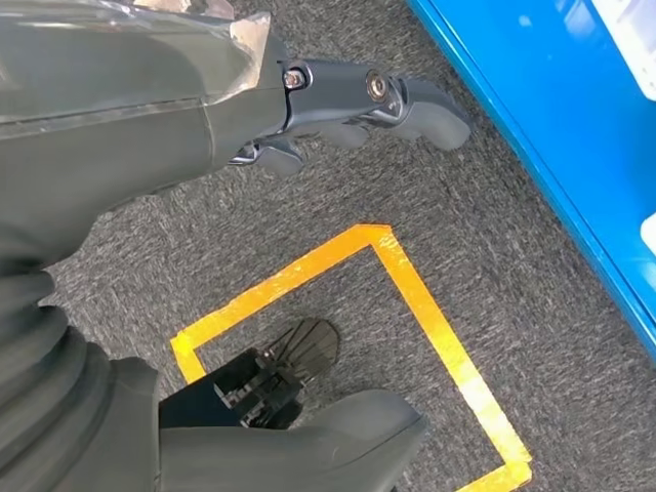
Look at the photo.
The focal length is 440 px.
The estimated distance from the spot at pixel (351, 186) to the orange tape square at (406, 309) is 0.234m.
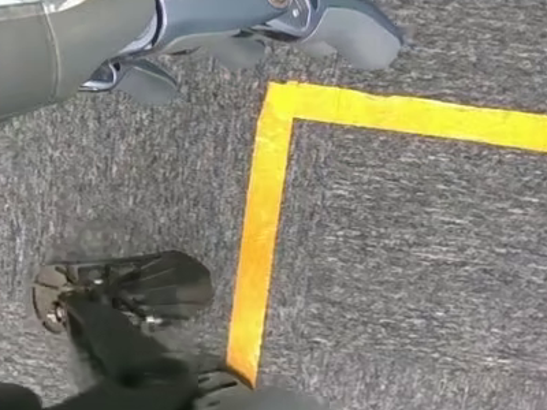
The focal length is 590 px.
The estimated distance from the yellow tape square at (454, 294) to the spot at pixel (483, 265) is 0.049m.
